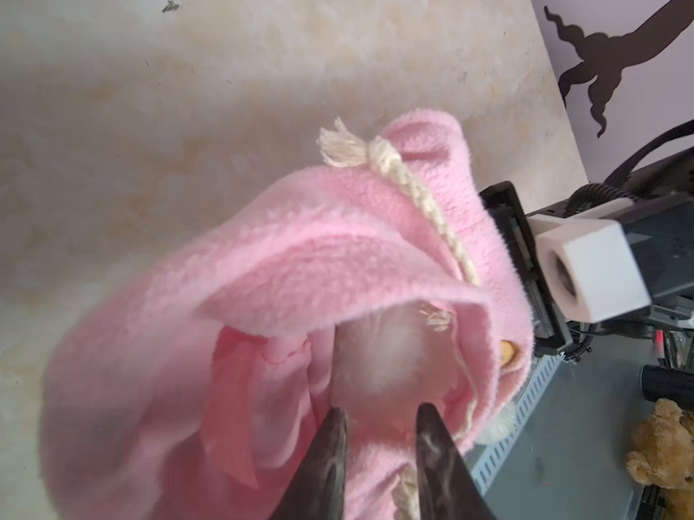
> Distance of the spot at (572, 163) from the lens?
around 523 mm
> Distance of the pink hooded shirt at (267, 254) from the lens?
around 73 mm
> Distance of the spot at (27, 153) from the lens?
around 206 mm
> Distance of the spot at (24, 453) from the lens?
around 200 mm
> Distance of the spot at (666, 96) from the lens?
around 461 mm
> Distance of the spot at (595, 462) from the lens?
around 481 mm
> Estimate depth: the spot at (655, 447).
around 491 mm
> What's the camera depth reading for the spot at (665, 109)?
around 470 mm
